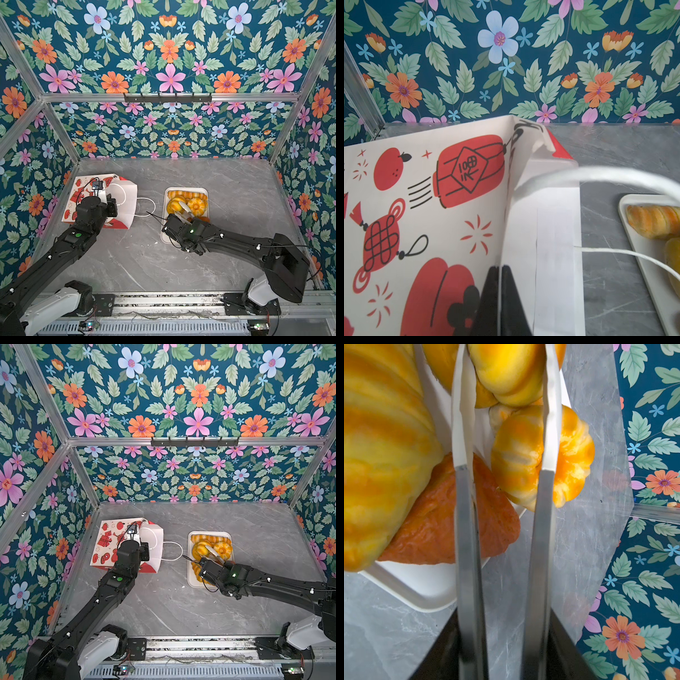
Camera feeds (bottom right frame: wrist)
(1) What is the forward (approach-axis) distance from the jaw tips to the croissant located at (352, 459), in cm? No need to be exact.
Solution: 2 cm more.
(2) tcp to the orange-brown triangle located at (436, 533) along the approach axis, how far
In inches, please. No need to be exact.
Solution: Estimated 2 in.
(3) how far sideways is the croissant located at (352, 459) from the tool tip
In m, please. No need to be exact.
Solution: Something like 0.06 m to the left.
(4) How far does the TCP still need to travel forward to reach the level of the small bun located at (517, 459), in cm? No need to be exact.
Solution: Close to 8 cm.
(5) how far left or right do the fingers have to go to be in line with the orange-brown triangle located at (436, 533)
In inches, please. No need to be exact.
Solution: Approximately 2 in to the left.
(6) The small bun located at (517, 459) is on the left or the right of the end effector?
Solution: My answer: right.
